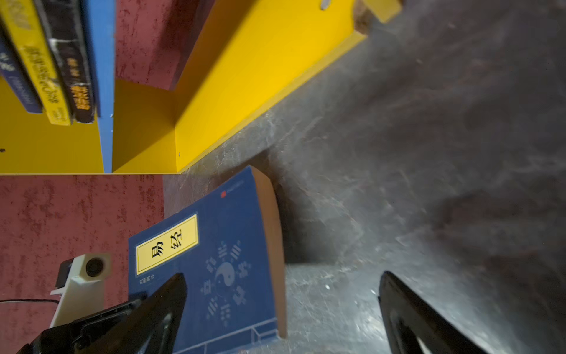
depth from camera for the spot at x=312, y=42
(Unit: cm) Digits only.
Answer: 15.6
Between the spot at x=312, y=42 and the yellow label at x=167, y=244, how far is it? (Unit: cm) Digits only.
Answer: 23.1
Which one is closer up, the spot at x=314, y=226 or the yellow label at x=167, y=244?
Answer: spot at x=314, y=226
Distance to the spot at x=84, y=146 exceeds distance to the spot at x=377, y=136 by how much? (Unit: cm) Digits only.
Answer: 25.8
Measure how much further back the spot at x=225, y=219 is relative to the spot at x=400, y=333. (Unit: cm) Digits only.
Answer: 10.8
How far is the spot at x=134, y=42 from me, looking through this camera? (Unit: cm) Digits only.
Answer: 49.2
